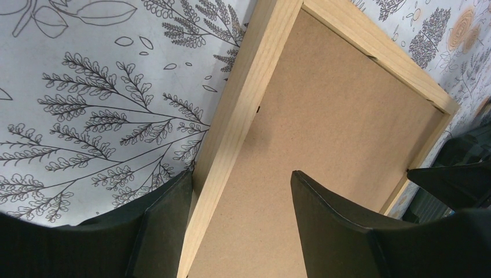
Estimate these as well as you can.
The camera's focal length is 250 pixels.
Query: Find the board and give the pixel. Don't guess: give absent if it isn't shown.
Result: 336,116
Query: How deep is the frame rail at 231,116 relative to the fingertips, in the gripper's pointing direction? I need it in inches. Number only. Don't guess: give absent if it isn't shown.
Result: 0.6
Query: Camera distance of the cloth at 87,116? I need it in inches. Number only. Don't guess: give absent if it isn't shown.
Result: 4.2
